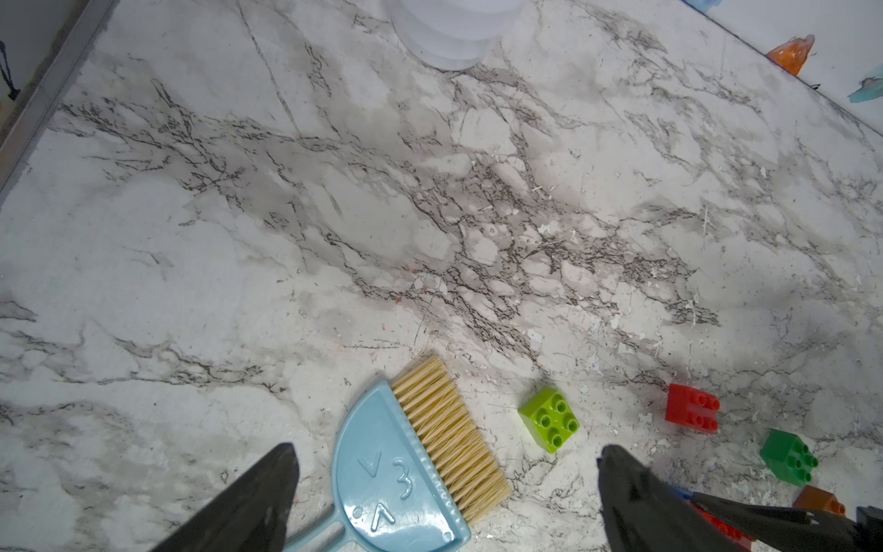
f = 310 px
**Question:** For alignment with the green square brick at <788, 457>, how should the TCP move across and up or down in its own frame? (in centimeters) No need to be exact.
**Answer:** Right by 32 centimeters and down by 18 centimeters.

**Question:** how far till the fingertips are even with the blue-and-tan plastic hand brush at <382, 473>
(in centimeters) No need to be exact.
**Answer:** 7 centimeters.

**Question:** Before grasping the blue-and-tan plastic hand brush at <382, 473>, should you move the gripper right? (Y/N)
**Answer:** N.

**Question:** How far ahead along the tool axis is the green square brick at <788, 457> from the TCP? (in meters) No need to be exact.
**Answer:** 0.13 meters.

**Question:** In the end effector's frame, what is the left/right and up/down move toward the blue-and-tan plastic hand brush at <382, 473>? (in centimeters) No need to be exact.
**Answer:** Left by 4 centimeters and down by 12 centimeters.

